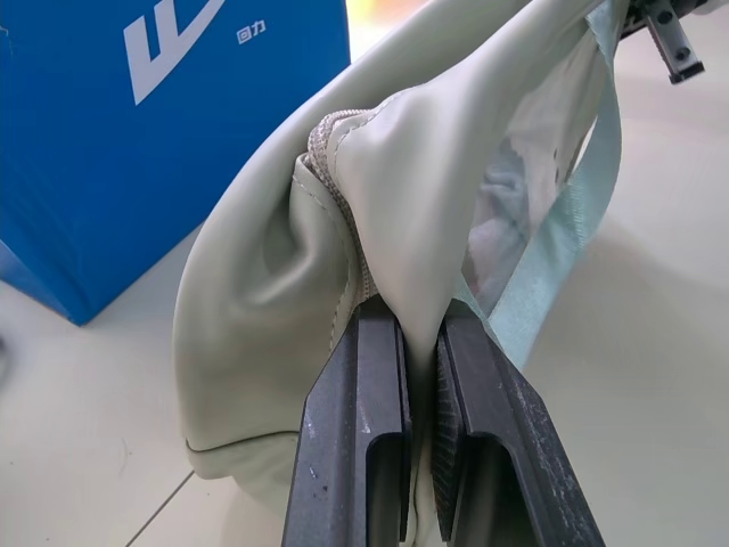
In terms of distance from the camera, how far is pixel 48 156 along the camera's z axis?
215mm

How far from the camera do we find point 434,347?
7.4 centimetres

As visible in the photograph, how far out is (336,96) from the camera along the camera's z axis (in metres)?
0.107

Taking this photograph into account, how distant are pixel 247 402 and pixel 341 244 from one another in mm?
50

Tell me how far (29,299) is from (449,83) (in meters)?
0.311

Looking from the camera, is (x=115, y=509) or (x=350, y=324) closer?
(x=350, y=324)

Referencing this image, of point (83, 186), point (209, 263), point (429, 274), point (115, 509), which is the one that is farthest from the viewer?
point (83, 186)

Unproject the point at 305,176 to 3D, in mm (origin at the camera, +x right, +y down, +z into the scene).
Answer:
(-12, -20, 92)

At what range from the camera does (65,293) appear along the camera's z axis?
24.8cm

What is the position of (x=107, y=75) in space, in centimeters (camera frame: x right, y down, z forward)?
(-13.0, -10.1, 22.6)

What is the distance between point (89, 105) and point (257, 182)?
18.3 cm

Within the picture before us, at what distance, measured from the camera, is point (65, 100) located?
214 mm

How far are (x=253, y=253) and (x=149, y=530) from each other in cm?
16.2

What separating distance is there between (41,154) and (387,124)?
0.675 ft

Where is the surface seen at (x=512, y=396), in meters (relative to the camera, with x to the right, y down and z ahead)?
(0.021, 0.017, 0.064)

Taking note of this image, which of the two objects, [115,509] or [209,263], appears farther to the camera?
[115,509]

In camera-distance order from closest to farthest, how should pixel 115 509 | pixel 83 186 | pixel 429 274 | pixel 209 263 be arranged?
1. pixel 429 274
2. pixel 209 263
3. pixel 115 509
4. pixel 83 186

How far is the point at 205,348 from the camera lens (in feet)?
0.326

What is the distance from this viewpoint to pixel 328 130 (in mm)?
91

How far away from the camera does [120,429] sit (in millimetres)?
223

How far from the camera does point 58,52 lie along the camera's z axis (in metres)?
0.204

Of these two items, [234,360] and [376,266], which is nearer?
[376,266]

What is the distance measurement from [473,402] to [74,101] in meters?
0.242
